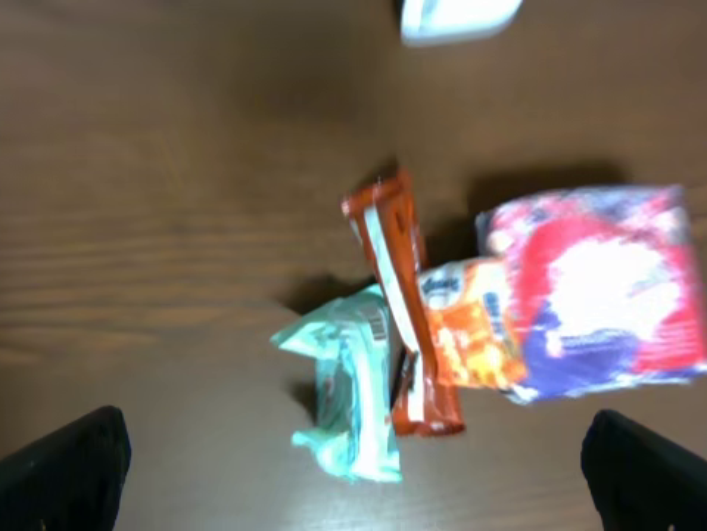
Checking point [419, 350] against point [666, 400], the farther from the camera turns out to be point [666, 400].
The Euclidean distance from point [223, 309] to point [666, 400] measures 32.5 centimetres.
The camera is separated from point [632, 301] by 28.4 centimetres.
